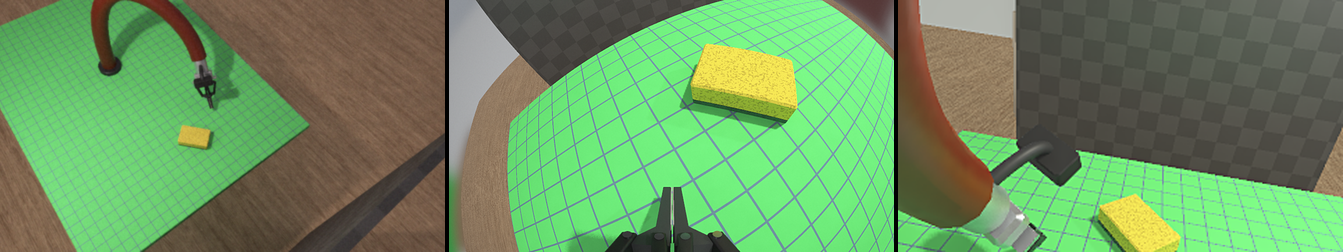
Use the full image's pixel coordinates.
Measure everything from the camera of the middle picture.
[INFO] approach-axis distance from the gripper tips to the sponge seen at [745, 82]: 0.038 meters.
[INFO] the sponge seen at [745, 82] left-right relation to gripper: Right.
